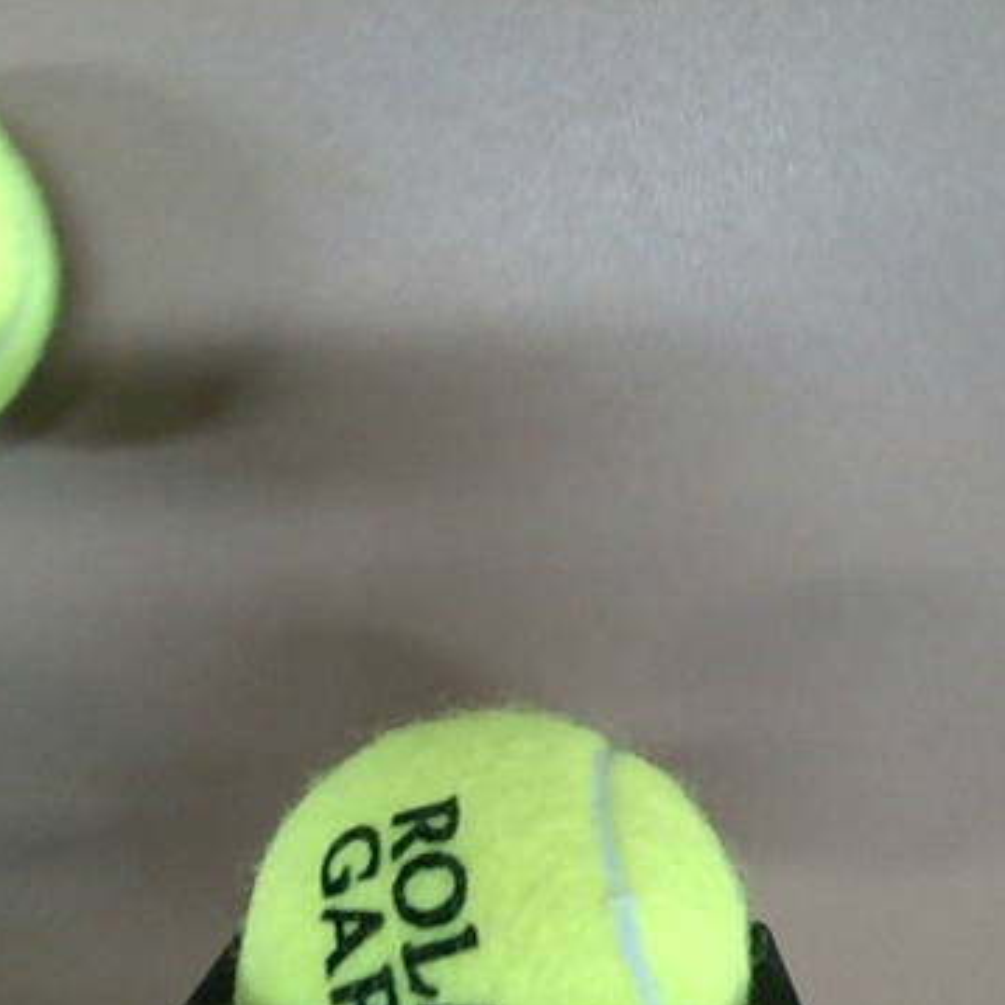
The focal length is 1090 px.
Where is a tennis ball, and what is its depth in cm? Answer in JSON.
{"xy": [491, 1000], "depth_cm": 11.1}
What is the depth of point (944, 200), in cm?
19.8
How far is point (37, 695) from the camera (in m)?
0.21
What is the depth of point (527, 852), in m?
0.12
